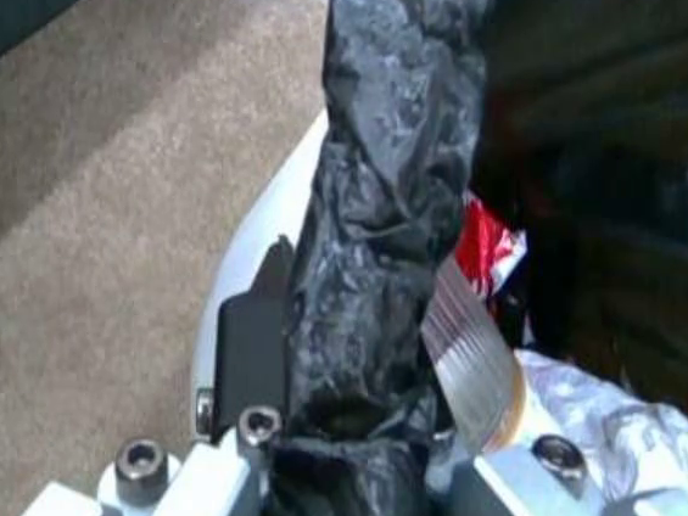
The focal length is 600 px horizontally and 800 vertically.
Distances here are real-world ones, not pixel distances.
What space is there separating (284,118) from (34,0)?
14.69 inches

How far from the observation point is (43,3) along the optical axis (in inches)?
12.37

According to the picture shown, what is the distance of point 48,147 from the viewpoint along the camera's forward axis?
0.506 meters

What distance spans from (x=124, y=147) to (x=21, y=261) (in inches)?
5.22

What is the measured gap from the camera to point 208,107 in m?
0.612

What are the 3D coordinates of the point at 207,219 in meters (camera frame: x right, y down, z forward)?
(-0.132, -0.027, 0.561)

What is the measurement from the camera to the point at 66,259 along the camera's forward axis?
0.478m

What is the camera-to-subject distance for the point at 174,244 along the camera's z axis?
533mm

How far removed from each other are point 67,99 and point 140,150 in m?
0.077

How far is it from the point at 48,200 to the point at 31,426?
154 mm

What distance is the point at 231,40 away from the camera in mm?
662

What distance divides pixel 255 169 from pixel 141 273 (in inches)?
6.19

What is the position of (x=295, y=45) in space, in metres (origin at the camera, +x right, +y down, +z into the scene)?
(-0.061, -0.191, 0.717)

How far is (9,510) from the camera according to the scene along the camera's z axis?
0.390m

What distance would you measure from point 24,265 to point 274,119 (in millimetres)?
295

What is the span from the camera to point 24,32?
12.39 inches

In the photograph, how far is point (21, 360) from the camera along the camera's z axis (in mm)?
430

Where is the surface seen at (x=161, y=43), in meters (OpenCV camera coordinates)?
(-0.194, -0.171, 0.611)

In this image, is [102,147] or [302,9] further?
[302,9]
